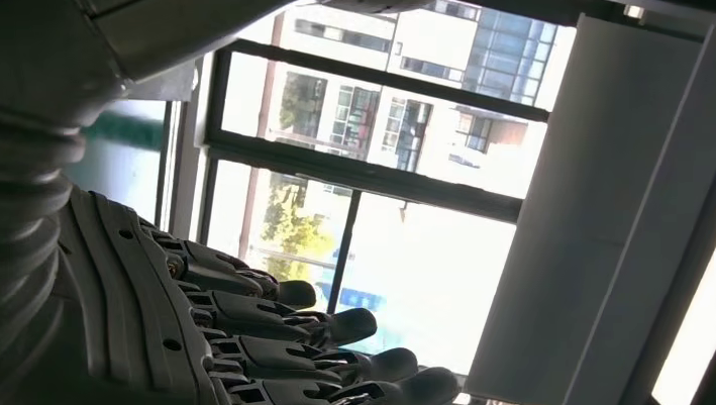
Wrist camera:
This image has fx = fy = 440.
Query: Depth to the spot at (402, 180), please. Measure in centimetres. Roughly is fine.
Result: 224 cm
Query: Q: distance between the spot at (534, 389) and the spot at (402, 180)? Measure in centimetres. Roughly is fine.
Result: 138 cm
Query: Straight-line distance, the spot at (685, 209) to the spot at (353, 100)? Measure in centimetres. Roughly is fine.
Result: 169 cm
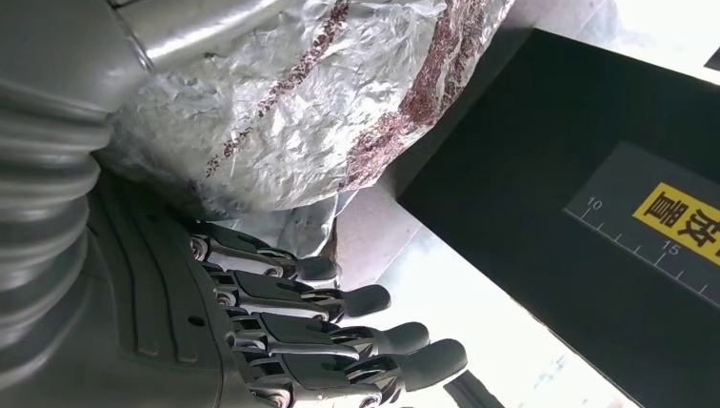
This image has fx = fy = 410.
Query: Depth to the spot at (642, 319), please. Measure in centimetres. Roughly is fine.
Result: 17 cm
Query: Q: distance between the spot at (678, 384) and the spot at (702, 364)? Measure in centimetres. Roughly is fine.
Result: 1 cm
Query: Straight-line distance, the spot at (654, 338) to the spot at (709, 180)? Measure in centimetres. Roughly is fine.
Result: 7 cm
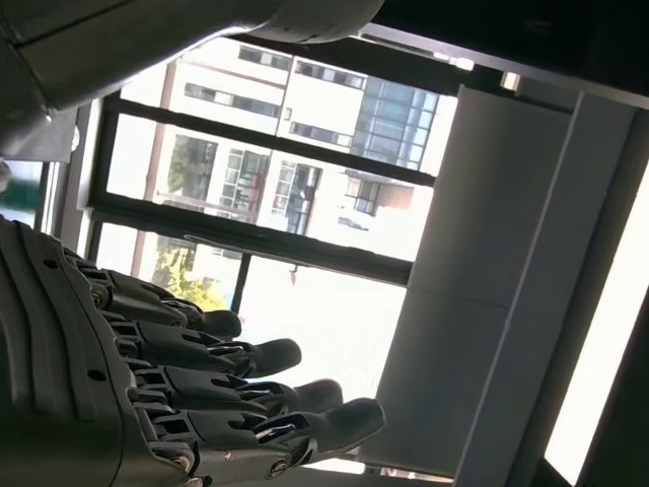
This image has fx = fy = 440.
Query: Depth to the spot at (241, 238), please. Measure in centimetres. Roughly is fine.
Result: 218 cm
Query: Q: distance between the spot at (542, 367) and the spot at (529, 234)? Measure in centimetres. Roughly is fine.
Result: 71 cm
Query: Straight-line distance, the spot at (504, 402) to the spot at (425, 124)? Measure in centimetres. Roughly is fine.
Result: 150 cm
